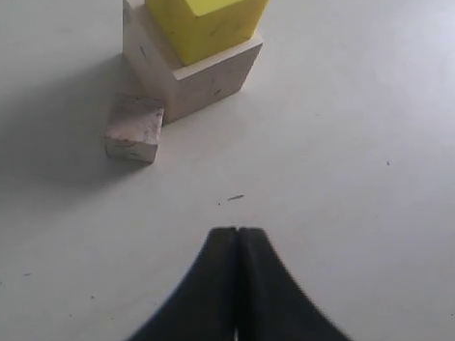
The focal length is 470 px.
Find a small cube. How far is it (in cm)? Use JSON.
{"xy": [134, 124], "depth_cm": 35.8}
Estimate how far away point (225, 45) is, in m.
0.350
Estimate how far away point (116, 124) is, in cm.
35.5
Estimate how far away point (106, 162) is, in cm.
38.2
